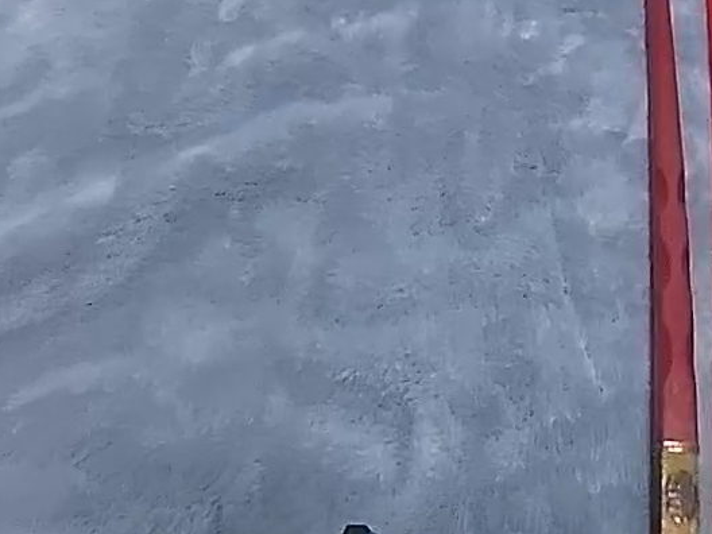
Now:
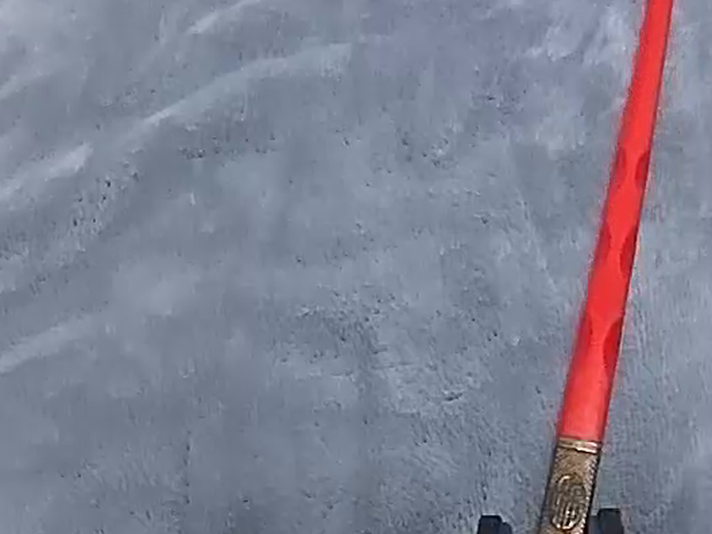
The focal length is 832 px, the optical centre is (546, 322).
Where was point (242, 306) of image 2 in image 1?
[278, 364]
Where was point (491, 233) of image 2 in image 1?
[531, 308]
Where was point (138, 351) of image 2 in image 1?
[168, 400]
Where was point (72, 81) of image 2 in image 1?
[99, 104]
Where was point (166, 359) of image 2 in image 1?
[198, 412]
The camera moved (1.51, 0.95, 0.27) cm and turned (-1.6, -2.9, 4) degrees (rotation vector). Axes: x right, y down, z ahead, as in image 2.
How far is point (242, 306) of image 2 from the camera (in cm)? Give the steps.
In image 1: (278, 364)
Lens distortion: too large to triangulate
Depth ≈ 14.5 cm
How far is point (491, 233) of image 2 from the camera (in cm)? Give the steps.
In image 1: (531, 308)
Lens distortion: small
Without the rotation = (531, 308) rotated by (1.6, 2.9, -4) degrees = (571, 284)
Disparity in x = 571 - 491 = 80 px
Pixels from centre = 571 - 546 = 25 px
Depth = (focal length × move right - pixels from centre × move ahead) / disparity = (832 × 1.51 - 25 × 0.27) / 80 = (1256.32 - 6.75) / 80 = 1249.57 / 80 = 15.6 cm
